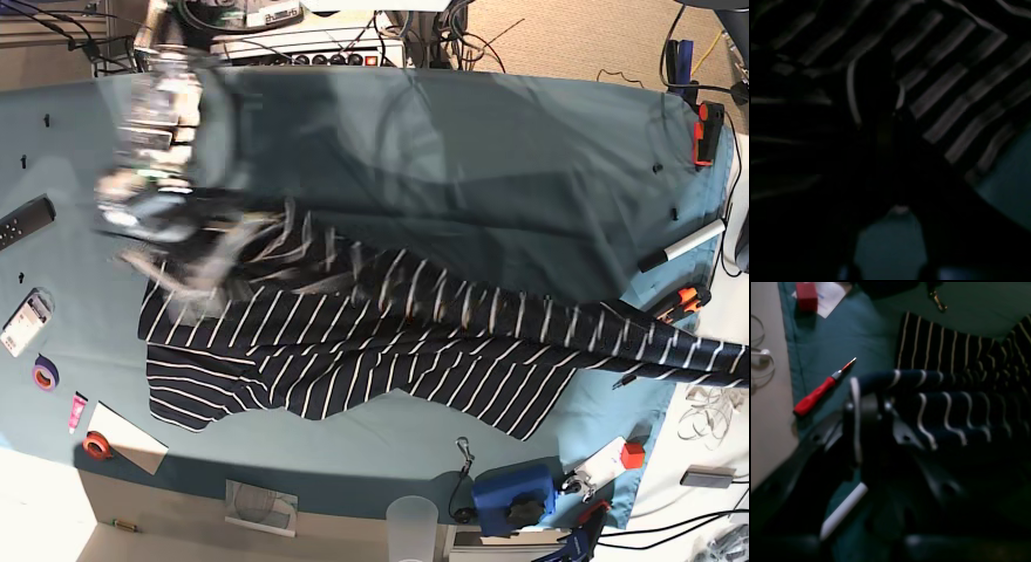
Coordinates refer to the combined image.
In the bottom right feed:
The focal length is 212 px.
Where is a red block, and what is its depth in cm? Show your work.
Location: (806, 295)
Opposite edges: (796, 297), (817, 297)
Size in the image = 817 - 796 = 21 px
Real size ≈ 3.4 cm
Depth = focal length × real size / size in the image = 212 × 3.4 / 21 = 34.3 cm
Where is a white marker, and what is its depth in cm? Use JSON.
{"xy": [843, 511], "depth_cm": 29.4}
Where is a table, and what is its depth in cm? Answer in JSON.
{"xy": [830, 340], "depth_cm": 36.3}
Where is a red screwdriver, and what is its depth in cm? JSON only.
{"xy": [822, 388], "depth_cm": 32.6}
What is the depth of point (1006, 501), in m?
0.364
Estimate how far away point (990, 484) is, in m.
0.359
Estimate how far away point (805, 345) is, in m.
0.350
